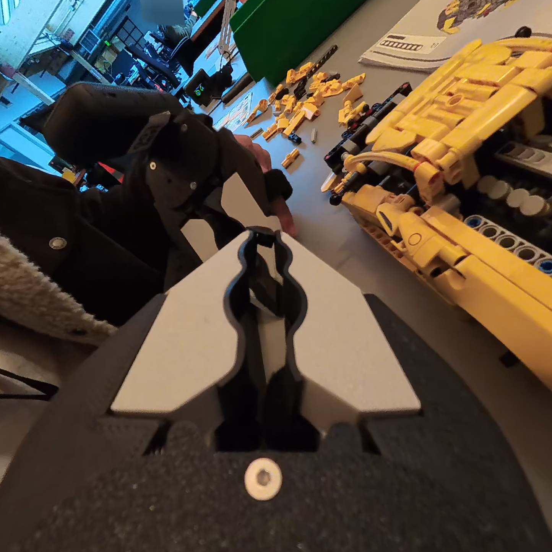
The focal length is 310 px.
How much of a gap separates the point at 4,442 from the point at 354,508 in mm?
294

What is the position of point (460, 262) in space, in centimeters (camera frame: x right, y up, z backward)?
(7.2, 0.6, -12.2)

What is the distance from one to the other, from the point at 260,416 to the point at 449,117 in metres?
0.184

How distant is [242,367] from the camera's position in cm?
7.4

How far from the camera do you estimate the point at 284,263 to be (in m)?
0.122

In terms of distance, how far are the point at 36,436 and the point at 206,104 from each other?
90.3 cm

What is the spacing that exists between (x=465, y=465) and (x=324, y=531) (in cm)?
2.9

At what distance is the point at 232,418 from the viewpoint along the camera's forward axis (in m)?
0.189

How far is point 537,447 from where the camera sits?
11.8 cm

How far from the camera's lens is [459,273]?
12.5 cm

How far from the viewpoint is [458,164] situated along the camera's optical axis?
128mm

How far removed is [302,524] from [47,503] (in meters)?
0.041

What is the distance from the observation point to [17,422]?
24.1cm

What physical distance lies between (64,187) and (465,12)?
1.502 ft

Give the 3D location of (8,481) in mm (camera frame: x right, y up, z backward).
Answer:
(-46, -35, -53)

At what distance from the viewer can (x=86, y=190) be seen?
41.3 centimetres

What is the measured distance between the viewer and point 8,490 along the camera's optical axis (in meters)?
0.052

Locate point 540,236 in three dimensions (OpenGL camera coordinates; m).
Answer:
(0.115, 0.018, -0.137)
